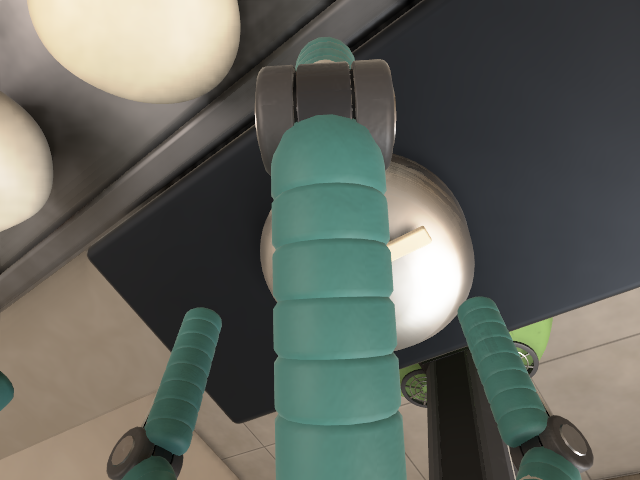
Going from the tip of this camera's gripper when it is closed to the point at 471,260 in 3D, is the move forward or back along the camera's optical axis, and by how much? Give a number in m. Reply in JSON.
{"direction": "forward", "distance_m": 0.060}

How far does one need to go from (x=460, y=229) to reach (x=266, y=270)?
0.098 m

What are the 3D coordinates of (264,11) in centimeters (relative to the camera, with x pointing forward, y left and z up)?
(24.9, 3.4, 14.0)

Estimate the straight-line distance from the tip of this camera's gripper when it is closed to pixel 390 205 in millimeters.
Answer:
56

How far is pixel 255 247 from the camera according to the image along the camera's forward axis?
0.809 feet

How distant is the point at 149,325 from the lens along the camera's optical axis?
295mm

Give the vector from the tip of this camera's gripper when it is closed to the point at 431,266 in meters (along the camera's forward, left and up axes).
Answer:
(0.052, -0.046, -0.008)

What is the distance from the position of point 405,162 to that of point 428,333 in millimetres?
86

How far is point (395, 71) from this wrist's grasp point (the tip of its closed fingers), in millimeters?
104

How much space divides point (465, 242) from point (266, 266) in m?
0.099

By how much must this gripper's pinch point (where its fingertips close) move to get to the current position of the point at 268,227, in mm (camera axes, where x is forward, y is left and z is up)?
(73, 31, 10)

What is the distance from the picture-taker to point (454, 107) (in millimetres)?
190

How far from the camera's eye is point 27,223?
36.5 centimetres

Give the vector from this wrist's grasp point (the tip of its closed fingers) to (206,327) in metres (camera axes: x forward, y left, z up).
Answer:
(0.009, 0.045, -0.027)

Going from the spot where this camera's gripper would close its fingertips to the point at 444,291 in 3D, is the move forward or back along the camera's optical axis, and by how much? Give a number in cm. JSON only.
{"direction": "forward", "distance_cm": 5.8}

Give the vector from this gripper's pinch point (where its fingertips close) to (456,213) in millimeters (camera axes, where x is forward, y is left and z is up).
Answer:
(53, -58, 16)

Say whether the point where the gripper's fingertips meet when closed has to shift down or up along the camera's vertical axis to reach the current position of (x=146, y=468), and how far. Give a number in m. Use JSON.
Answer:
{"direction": "down", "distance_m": 0.056}

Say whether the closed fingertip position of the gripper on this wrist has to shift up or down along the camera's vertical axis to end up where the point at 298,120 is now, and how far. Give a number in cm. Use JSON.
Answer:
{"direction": "up", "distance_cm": 1.7}

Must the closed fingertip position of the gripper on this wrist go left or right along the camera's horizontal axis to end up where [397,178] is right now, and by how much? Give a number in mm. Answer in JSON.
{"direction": "right", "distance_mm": 30}

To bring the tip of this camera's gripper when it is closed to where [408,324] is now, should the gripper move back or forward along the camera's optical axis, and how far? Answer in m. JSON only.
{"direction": "forward", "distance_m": 0.067}
